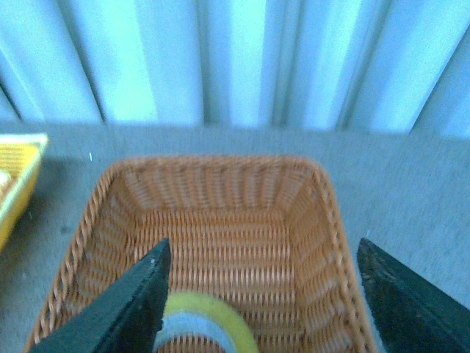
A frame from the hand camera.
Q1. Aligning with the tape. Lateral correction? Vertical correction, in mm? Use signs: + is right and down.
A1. (-43, 157)

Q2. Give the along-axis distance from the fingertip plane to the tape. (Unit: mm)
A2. 84

